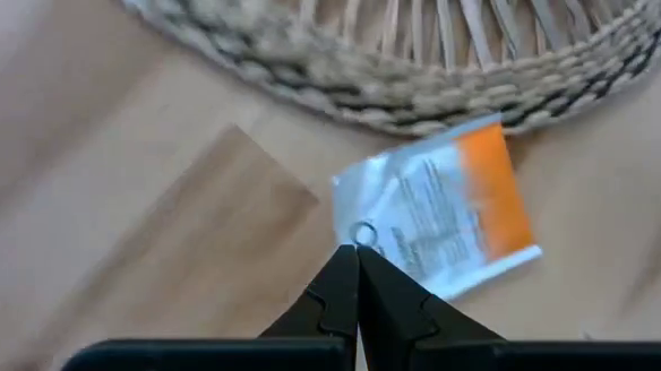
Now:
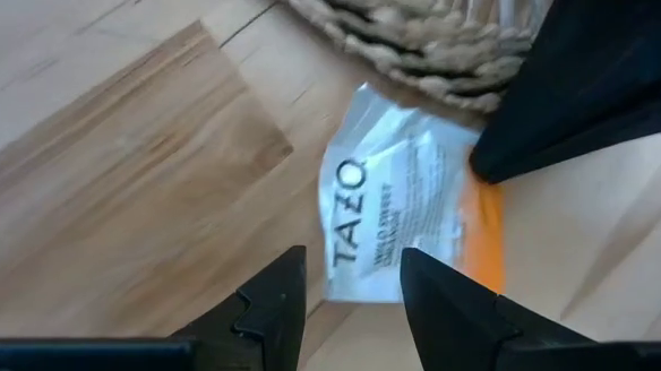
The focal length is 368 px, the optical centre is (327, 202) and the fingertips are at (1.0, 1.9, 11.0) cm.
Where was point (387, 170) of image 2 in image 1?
[390, 214]
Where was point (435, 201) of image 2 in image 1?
[441, 212]
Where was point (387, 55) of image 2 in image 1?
[379, 116]
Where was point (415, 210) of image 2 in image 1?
[426, 229]
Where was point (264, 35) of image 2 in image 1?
[281, 124]
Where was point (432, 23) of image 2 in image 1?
[414, 80]
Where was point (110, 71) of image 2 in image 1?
[175, 175]
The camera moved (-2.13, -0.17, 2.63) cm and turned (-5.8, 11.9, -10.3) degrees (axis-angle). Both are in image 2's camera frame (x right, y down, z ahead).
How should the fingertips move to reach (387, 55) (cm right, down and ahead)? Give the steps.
In image 1: (379, 116)
Lens distortion: small
Corrected for the turn = (379, 116) rotated by (5.8, -11.9, 10.3) degrees = (321, 81)
Parallax in x = 321 − 387 = -66 px
Pixels from centre = 321 − 327 = -6 px
Depth = (focal length × move right − pixels from centre × move ahead) / parallax = (368 × (-2.13) − (-6) × 2.63) / (-66) = (-783.84 − (-15.78)) / (-66) = -768.06 / (-66) = 11.6 cm
Right of the camera = (x − centre x) × depth / focal length = (387 − 327) × 11.6 / 368 = 1.9 cm
Down from the camera = (y − centre y) × depth / focal length = (55 − 202) × 11.6 / 368 = -4.6 cm
From the fingertips = (right, down, depth) − fingertips = (1.9, -4.6, 11.6) − (1.0, 1.9, 11.0) = (0.9, -6.5, 0.6) cm
Between the fingers? no
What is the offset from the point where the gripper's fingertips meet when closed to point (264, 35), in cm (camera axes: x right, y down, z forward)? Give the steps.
In image 1: (281, 124)
Lens distortion: small
Corrected for the turn = (281, 124) rotated by (5.8, -11.9, 10.3) degrees = (218, 65)
Parallax in x = 218 − 264 = -46 px
Pixels from centre = 218 − 327 = -109 px
Depth = (focal length × move right − pixels from centre × move ahead) / parallax = (368 × (-2.13) − (-109) × 2.63) / (-46) = (-783.84 − (-286.67)) / (-46) = -497.17 / (-46) = 10.8 cm
Right of the camera = (x − centre x) × depth / focal length = (264 − 327) × 10.8 / 368 = -1.8 cm
Down from the camera = (y − centre y) × depth / focal length = (35 − 202) × 10.8 / 368 = -4.9 cm
From the fingertips = (right, down, depth) − fingertips = (-1.8, -4.9, 10.8) − (1.0, 1.9, 11.0) = (-2.8, -6.8, -0.2) cm
Between the fingers? no
